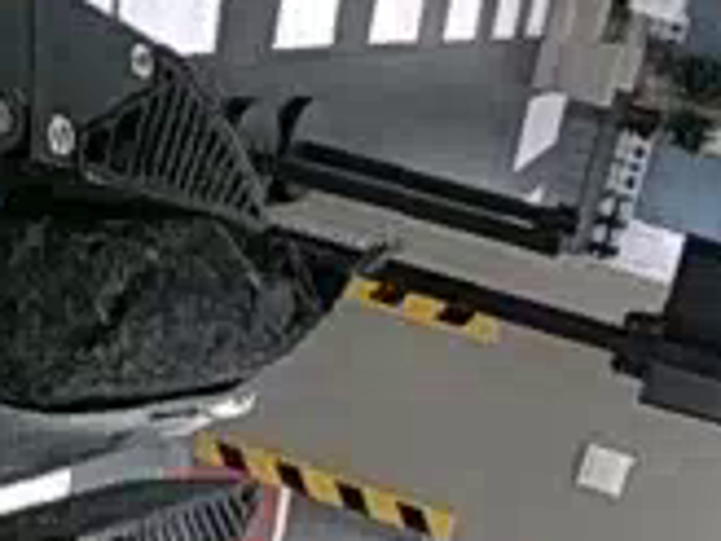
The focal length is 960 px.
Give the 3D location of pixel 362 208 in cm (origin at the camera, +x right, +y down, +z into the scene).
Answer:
(1.9, -16.8, 273.1)

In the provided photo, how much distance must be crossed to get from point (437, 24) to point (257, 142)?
145.2 cm

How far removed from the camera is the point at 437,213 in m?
2.460

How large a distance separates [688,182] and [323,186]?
930.0 cm

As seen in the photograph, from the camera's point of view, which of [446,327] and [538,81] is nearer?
[446,327]

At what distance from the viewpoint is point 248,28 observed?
2.403 meters

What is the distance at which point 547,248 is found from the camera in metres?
2.364

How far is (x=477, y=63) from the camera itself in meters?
4.535

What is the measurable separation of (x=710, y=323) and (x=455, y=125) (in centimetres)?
302.0

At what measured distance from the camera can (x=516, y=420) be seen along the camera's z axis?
8.045ft

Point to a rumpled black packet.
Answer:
(94, 305)

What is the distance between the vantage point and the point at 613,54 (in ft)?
20.922

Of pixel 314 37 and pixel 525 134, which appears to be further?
pixel 525 134

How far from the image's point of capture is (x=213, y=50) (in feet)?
7.428

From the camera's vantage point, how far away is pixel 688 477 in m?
2.326

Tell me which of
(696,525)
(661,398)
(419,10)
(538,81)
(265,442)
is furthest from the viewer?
(538,81)

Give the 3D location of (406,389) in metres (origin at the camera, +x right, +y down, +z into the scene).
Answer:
(0.128, 0.315, 2.538)

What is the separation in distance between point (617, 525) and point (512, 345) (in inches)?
22.36
